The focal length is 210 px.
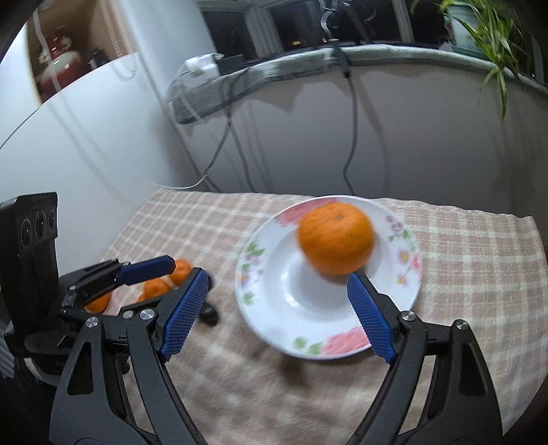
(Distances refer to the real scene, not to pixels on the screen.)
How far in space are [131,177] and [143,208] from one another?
88mm

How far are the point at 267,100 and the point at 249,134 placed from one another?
99 mm

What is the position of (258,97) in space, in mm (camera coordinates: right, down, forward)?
(-33, -234, 361)

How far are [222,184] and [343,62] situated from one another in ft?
1.555

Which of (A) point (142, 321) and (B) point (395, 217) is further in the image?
(B) point (395, 217)

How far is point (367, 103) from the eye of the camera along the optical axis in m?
0.288

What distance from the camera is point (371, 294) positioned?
3.08 inches

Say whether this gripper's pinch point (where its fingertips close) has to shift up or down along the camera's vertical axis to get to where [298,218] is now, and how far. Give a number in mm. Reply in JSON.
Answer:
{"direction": "up", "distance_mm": 35}

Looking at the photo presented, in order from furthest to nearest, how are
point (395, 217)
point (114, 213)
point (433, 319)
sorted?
point (114, 213) → point (395, 217) → point (433, 319)

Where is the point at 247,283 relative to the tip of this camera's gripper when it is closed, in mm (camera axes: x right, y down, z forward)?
(-28, 26, 64)

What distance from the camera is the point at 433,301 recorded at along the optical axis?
0.144 meters

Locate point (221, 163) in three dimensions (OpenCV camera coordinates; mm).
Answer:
(-146, -147, 548)

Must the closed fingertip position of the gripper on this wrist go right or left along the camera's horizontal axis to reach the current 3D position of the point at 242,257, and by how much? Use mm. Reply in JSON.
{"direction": "left", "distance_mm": 35}

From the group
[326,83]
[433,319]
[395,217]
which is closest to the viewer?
[433,319]

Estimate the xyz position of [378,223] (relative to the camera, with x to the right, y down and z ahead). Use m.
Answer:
(0.107, 0.006, 0.200)

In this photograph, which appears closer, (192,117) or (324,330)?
(324,330)

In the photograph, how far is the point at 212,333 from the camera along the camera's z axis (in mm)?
190

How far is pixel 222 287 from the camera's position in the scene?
23.1 centimetres

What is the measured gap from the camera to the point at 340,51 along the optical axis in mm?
229

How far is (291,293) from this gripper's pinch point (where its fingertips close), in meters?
0.078

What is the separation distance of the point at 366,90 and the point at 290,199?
220 millimetres

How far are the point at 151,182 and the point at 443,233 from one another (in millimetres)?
607

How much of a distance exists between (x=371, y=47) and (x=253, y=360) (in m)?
0.422

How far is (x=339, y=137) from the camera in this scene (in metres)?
0.358

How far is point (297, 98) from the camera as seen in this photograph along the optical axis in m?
0.335

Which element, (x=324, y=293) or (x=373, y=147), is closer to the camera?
(x=324, y=293)

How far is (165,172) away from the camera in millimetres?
518
